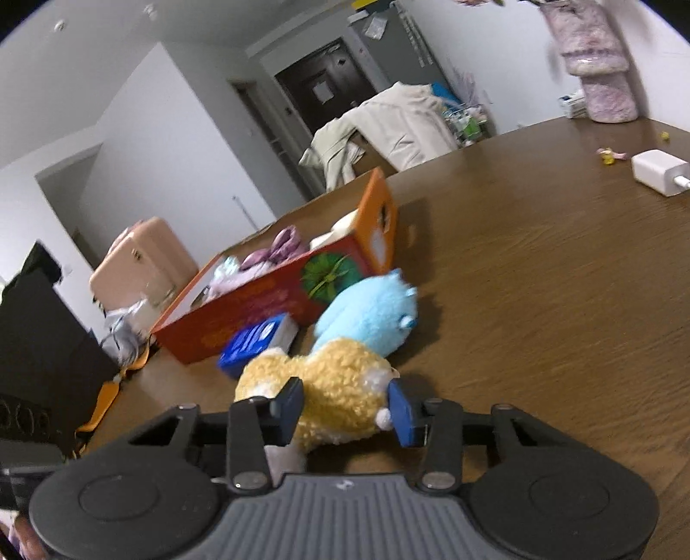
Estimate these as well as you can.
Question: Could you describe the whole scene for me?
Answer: A black gripper reaches over a brown wooden table in a room with white walls, with a fuzzy yellow object between its fingers. Other items are spread around the table, and a pale cloth is draped over something farther back. A dark door is visible in the background.

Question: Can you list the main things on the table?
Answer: Plush toys, an open box, a small blue pack, a white charger and a vase

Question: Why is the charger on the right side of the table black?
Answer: It isn't black; it's white.

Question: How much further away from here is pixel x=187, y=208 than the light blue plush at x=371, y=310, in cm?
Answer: ~267.3 cm.

